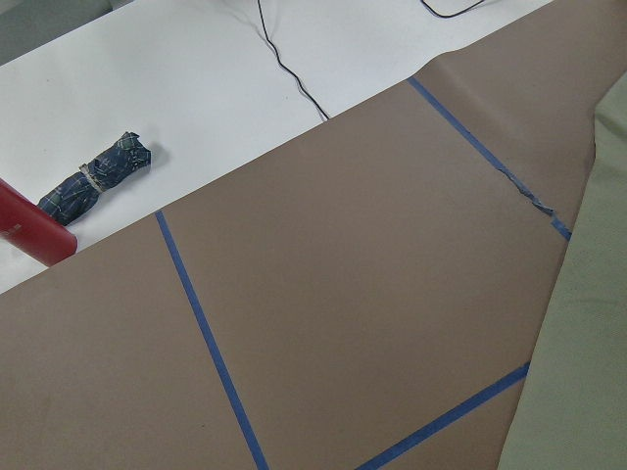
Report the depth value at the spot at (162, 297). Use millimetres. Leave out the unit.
553
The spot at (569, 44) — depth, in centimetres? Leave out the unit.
63.6
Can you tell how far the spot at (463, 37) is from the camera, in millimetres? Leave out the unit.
824
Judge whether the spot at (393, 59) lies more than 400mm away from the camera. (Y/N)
Y
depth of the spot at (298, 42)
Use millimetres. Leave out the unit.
889
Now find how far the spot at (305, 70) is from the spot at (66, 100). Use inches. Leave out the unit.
19.2
